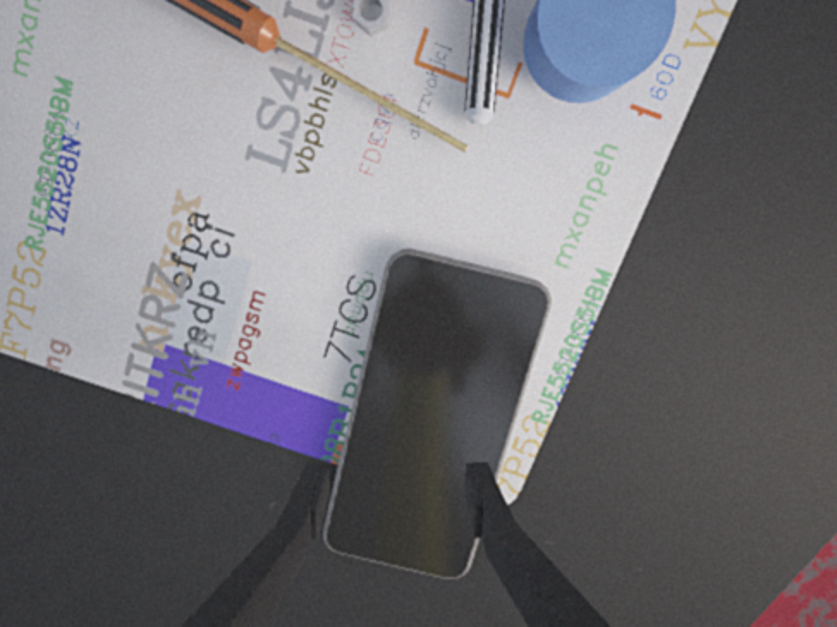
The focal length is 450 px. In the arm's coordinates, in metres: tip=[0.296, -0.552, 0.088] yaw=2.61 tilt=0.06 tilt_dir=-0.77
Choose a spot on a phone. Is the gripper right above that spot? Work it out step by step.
Phone: pixel (432, 409)
Spot straight below the gripper: (403, 418)
Gap right in the picture ≈ 0.011 m
Gap up in the picture ≈ 0.004 m
Picture right, in the arm's axes = (cos(yaw), sin(yaw)) = (cos(2.61), sin(2.61)) = (-0.862, 0.507)
Picture up, in the arm's axes = (-sin(yaw), cos(yaw)) = (-0.507, -0.862)
Move = gap right · picture right + gap up · picture up = 0.011 · (-0.862, 0.507) + 0.004 · (-0.507, -0.862) = (-0.012, 0.002) m
Target = tip + move = (0.296, -0.552) + (-0.012, 0.002) = (0.284, -0.550) m
Length of the move = √((-0.012)² + 0.002²) = 0.012 m
Lined up (within 0.02 m)? 0.012 < 0.02, so yes
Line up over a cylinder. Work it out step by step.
Cylinder: pixel (597, 30)
Spot straight below the gripper: (403, 418)
Gap right in the picture ≈ 0.065 m
Gap up in the picture ≈ 0.150 m
Picture right, in the arm's axes = (cos(yaw), sin(yaw)) = (cos(2.61), sin(2.61)) = (-0.862, 0.507)
Picture up, in the arm's axes = (-sin(yaw), cos(yaw)) = (-0.507, -0.862)
Move = gap right · picture right + gap up · picture up = 0.065 · (-0.862, 0.507) + 0.150 · (-0.507, -0.862) = (-0.132, -0.096) m
Target = tip + move = (0.296, -0.552) + (-0.132, -0.096) = (0.164, -0.648) m
Length of the move = √((-0.132)² + (-0.096)²) = 0.163 m
Already lined up (within 0.02 m)? 0.163 ≥ 0.02, so no
